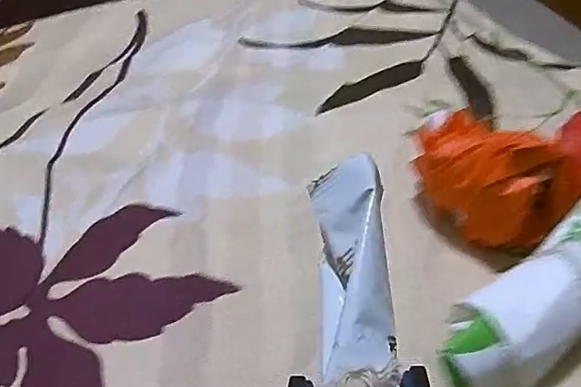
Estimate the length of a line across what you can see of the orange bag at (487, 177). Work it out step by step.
Actual size ≈ 3.9 cm
Edge pixels: (451, 217), (529, 132)
Size in pixels = sqrt((529 - 451)^2 + (217 - 132)^2) = 115 px
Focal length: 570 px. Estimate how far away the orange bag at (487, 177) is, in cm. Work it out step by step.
Distance = focal length * actual size / size in pixels = 570 * 3.9 / 115 = 19.3 cm
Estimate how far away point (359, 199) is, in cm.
13.8
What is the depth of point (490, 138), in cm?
18.2
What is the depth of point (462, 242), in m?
0.200
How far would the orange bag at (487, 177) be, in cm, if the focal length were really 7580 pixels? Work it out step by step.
Distance = focal length * actual size / size in pixels = 7580 * 3.9 / 115 = 257.1 cm
